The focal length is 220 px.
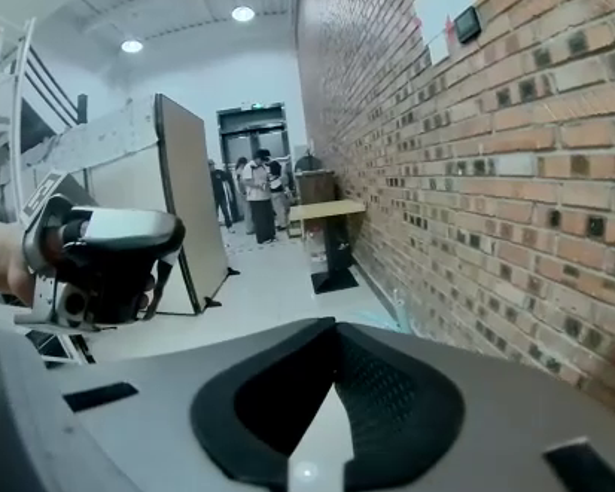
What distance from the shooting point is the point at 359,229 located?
1976 mm

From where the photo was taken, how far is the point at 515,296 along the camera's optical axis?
0.458m

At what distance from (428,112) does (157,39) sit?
27.192ft

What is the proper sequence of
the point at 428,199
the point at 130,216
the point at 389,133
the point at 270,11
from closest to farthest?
the point at 130,216 < the point at 428,199 < the point at 389,133 < the point at 270,11

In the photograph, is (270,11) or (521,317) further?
(270,11)

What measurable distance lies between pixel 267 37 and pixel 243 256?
6.022 meters

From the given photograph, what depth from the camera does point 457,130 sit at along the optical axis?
1.786ft

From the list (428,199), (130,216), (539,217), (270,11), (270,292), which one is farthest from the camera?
(270,11)

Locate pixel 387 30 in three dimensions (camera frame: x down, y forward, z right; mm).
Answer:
(-998, 718, 354)

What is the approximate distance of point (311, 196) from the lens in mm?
2320

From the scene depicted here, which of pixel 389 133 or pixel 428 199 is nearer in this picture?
pixel 428 199

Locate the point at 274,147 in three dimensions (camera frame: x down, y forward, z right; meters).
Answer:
(-2.668, 5.805, -0.944)

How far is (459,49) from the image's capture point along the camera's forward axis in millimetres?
411

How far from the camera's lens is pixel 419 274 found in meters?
1.008

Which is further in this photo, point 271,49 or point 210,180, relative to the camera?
point 271,49

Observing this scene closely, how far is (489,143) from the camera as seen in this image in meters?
0.444

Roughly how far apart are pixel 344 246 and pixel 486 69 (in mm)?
2040

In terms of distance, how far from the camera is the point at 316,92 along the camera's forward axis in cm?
294.6

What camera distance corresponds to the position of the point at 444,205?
0.715 m

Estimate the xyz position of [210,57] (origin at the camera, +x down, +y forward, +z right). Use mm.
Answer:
(-5112, 4784, -2877)

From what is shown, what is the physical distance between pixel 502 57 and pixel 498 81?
0.061 m

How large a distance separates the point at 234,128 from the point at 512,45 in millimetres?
6495

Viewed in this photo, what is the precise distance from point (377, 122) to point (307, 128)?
14.343 feet
